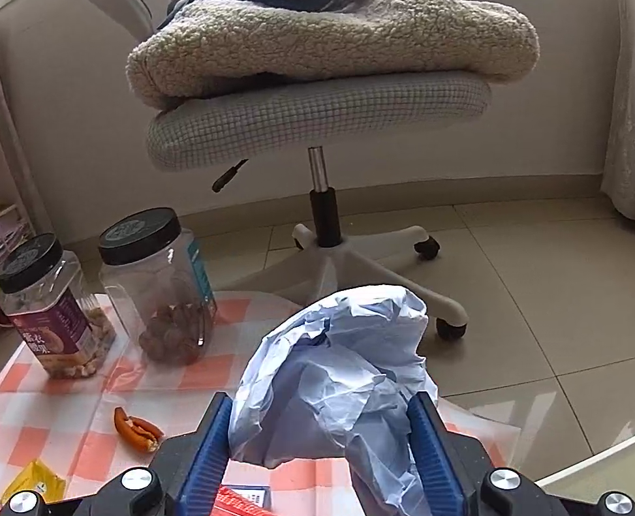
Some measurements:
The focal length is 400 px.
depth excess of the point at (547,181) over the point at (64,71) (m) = 0.202
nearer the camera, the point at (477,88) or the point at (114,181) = point at (477,88)
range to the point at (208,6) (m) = 0.438
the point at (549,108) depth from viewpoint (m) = 1.099
